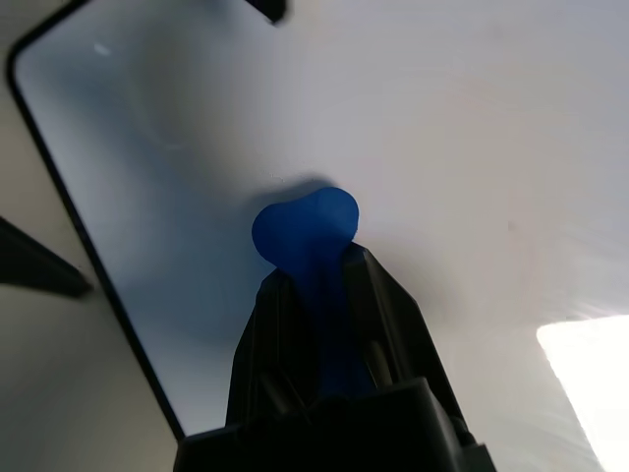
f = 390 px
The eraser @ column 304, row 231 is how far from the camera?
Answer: 12.6 centimetres
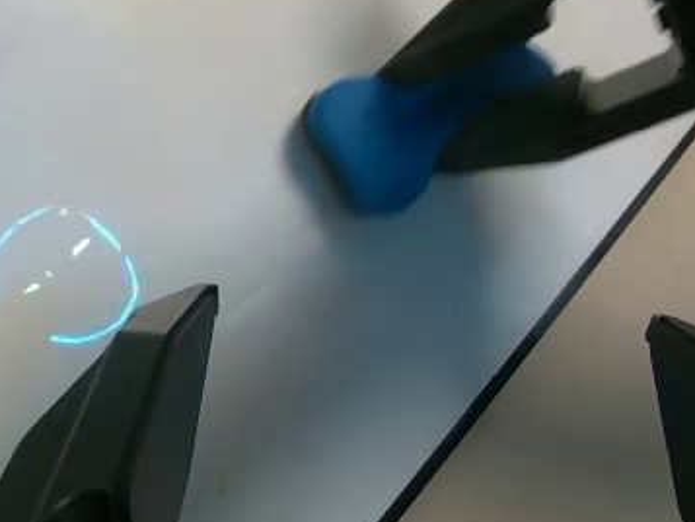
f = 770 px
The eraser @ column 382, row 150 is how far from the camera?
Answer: 21.7 centimetres
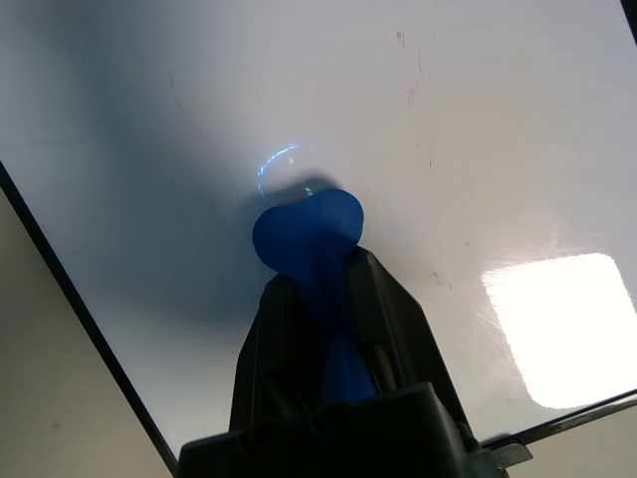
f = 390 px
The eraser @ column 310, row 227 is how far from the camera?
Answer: 12.6 centimetres
